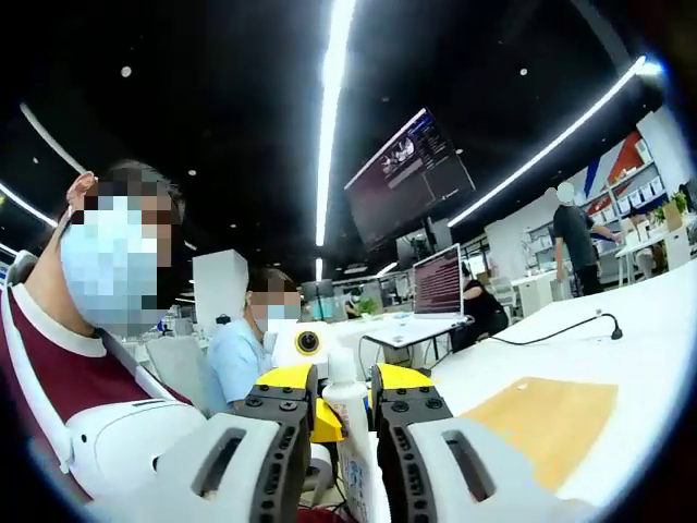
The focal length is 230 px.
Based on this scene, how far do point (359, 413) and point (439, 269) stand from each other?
773 mm

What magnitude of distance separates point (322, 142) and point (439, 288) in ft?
6.208

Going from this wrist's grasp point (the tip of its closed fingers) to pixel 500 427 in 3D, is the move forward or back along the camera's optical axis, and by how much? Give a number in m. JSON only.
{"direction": "forward", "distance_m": 0.057}

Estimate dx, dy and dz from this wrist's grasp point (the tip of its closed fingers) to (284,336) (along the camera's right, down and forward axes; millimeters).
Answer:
(-72, 20, 90)

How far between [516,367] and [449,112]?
274.8 cm

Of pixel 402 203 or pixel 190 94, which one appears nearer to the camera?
pixel 402 203

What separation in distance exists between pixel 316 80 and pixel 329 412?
7.354 feet

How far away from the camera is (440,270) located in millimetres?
785

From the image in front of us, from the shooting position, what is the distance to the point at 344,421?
3.99 inches

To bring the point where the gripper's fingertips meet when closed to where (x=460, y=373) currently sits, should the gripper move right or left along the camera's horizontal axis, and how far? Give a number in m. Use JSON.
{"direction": "right", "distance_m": 0.287}

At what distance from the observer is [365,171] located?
3.249 ft

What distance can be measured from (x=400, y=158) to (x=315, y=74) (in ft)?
4.863

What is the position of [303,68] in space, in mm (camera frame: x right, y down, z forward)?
(-357, -1636, 1412)

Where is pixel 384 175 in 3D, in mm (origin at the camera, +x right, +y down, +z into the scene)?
(164, -352, 896)

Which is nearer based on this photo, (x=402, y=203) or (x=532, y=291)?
(x=402, y=203)

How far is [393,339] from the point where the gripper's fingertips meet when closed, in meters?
0.583

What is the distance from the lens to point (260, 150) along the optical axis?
2.292 meters

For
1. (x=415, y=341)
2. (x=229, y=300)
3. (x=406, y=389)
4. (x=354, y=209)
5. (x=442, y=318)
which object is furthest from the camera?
(x=229, y=300)

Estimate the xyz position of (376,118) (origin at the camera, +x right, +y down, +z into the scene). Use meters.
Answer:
(0.345, -1.597, 2.197)

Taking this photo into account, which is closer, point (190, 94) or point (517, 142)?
point (190, 94)

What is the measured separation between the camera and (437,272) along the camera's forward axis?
807mm

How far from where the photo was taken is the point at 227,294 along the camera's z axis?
414.7 centimetres

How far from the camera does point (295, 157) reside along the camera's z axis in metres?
2.515

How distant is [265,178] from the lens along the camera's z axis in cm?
275.6

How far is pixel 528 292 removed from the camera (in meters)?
2.614

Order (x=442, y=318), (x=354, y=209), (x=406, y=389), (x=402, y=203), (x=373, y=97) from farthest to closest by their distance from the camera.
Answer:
(x=373, y=97) → (x=354, y=209) → (x=402, y=203) → (x=442, y=318) → (x=406, y=389)

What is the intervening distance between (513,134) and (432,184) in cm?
310.7
